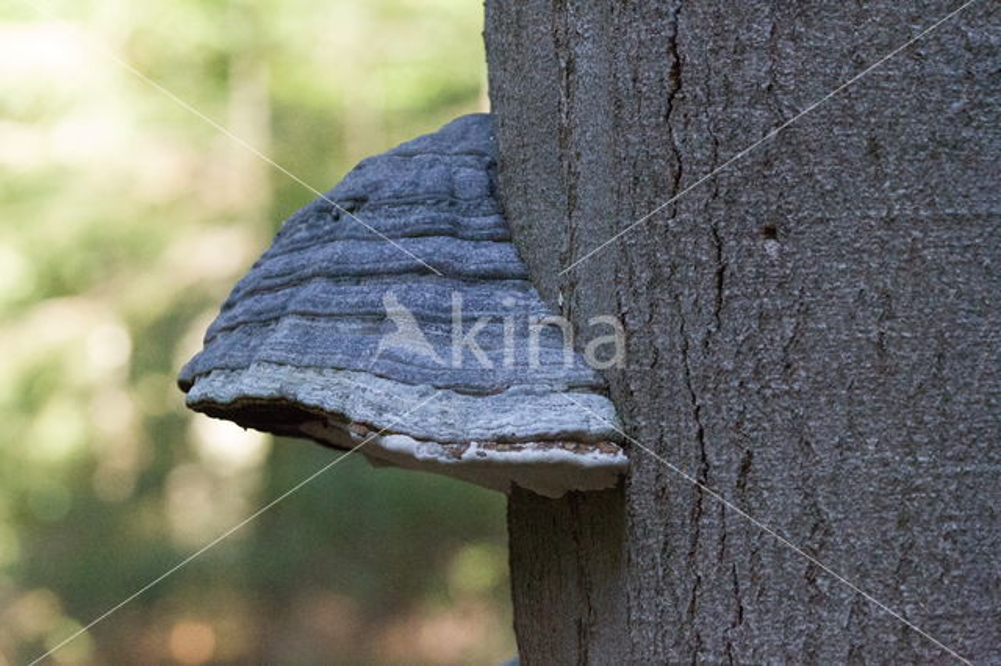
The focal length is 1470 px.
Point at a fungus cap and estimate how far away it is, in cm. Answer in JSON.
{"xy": [410, 330], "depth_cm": 61.7}
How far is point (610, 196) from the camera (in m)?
0.596
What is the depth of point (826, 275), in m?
0.561
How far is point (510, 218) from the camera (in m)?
0.669
